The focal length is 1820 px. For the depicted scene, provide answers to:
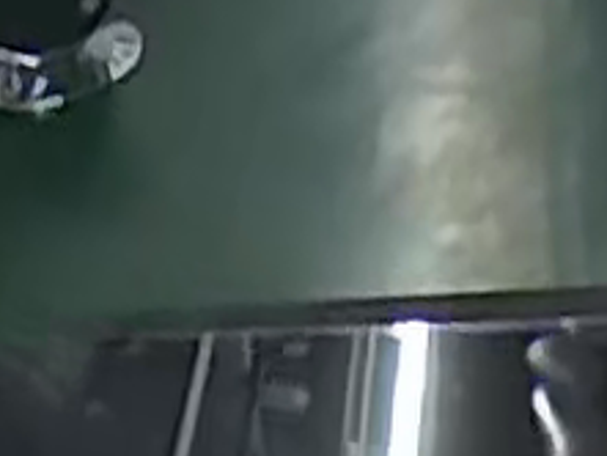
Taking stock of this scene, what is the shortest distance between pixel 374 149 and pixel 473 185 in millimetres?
31

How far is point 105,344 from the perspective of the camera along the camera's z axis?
34.4 centimetres

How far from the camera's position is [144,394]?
33.0 cm

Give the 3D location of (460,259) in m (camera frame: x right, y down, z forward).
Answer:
(0.036, 0.007, 0.418)

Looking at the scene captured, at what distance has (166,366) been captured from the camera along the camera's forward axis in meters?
0.338

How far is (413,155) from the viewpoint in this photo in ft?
1.505

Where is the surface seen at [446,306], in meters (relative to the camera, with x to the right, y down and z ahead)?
(0.028, 0.015, 0.355)

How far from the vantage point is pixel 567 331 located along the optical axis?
0.334m

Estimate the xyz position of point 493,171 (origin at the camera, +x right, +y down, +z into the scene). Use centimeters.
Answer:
(4.7, -1.4, 44.7)

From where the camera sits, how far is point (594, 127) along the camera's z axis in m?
0.486

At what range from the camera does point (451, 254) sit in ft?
1.376

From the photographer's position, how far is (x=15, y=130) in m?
0.501

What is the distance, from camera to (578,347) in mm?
330
